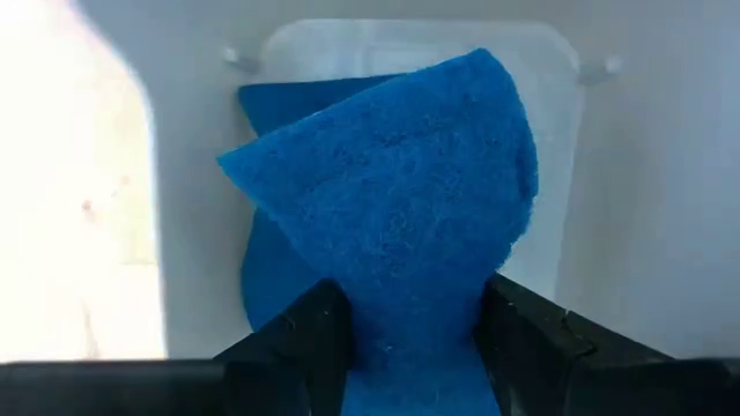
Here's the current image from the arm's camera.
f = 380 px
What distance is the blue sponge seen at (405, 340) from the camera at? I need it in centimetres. It's about 8.7 centimetres away.
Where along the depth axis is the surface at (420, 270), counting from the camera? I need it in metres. About 0.082 metres from the camera.
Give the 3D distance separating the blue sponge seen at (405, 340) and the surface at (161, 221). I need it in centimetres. 13.6 centimetres
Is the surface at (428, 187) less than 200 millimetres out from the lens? Yes
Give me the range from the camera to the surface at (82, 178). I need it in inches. About 7.0 inches.
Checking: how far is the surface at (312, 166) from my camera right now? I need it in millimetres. Roughly 79 millimetres from the viewpoint.
